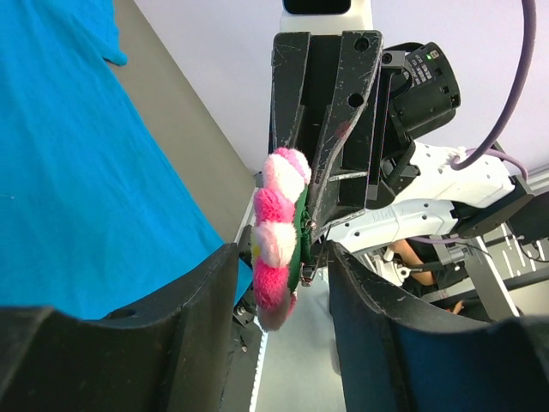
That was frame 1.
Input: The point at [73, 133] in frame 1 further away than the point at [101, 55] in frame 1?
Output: No.
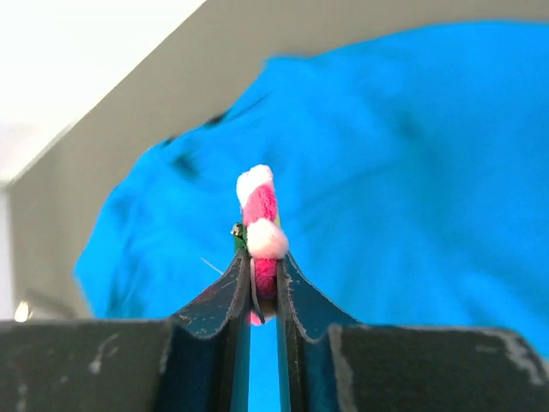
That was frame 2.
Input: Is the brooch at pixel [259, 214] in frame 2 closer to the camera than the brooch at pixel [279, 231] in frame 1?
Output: No.
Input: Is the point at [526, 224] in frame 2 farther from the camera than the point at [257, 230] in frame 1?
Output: Yes.
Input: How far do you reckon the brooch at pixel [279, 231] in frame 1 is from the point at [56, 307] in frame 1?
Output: 261 mm.
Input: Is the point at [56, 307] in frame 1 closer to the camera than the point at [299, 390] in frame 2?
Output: No.
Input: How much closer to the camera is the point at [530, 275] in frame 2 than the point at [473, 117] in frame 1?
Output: 491 mm.
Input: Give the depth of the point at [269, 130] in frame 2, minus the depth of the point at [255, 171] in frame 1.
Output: -489 mm.
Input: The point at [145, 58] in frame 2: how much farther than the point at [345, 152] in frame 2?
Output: 178 mm.
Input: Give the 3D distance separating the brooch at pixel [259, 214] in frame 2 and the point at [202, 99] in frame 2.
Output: 274 mm.
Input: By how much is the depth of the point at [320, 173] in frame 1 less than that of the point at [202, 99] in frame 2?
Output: 214 mm.
